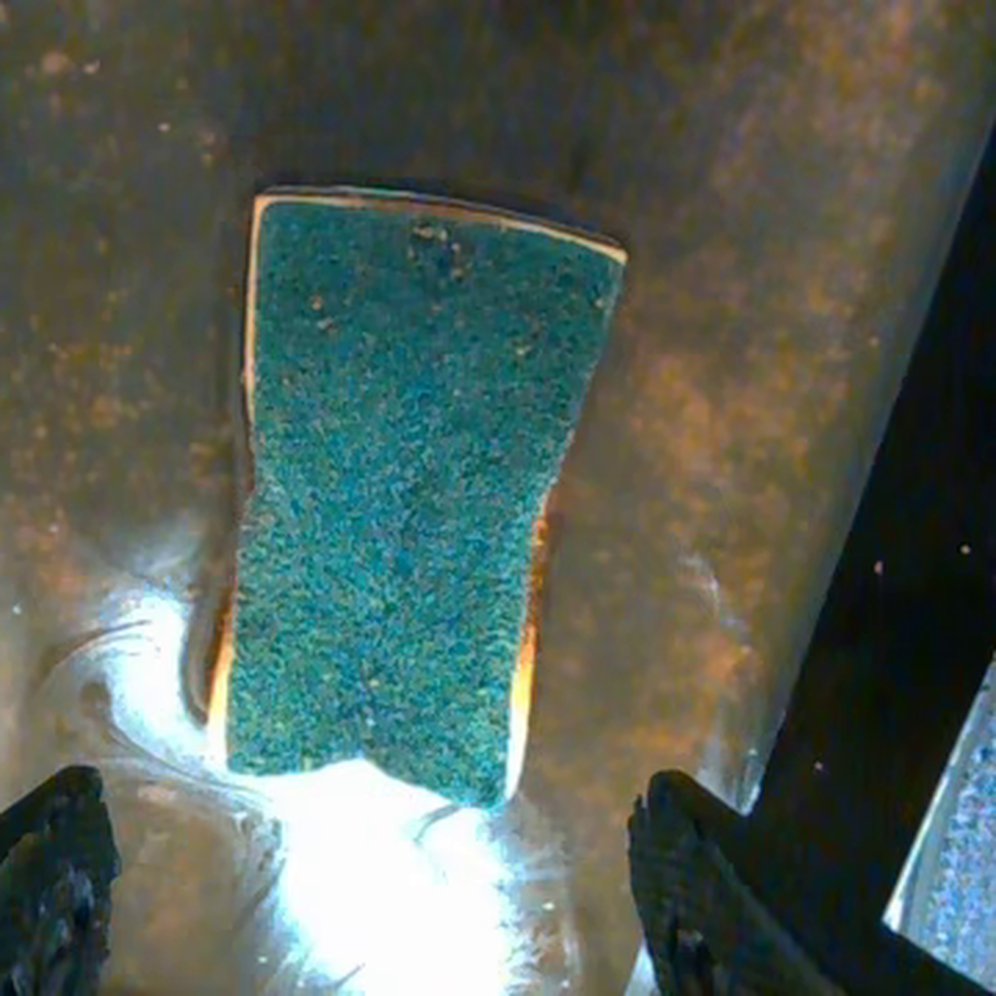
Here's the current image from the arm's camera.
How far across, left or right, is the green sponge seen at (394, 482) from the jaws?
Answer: 0.4 cm right
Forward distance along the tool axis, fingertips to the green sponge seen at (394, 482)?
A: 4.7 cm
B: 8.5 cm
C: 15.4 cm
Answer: A
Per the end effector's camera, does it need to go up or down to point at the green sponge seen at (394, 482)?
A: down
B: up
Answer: B
